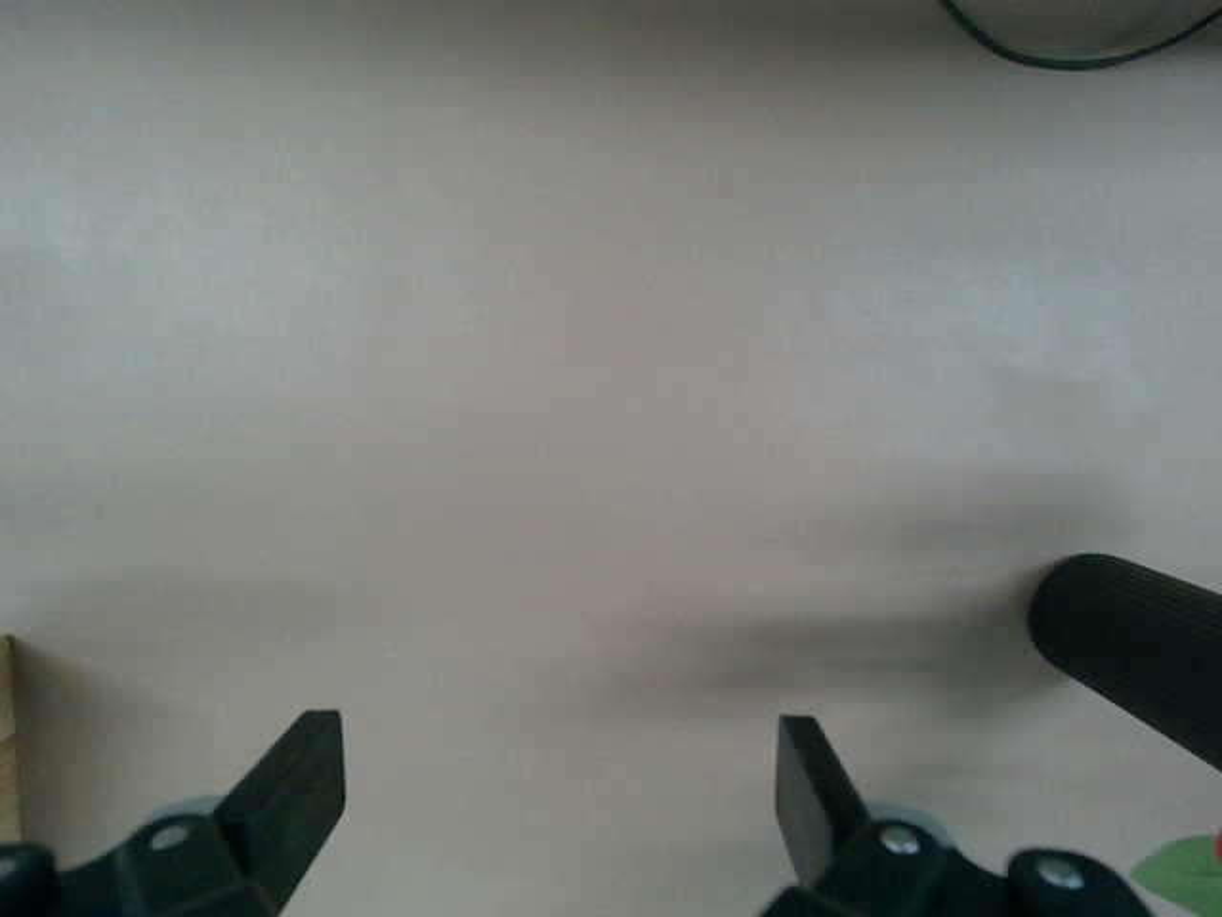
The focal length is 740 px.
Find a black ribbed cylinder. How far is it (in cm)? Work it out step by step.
Pixel: (1135, 652)
Endpoints: (1113, 704), (1190, 583)
Span in pixels = √((1190 - 1113)² + (704 - 583)²) = 143 px
Real span ≈ 9.2 cm
Distance from the camera = focal length × real span / span in pixels = 740 × 9.2 / 143 = 47.6 cm
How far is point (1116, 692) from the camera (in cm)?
47.2
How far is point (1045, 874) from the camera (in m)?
0.097
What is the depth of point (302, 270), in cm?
50.8
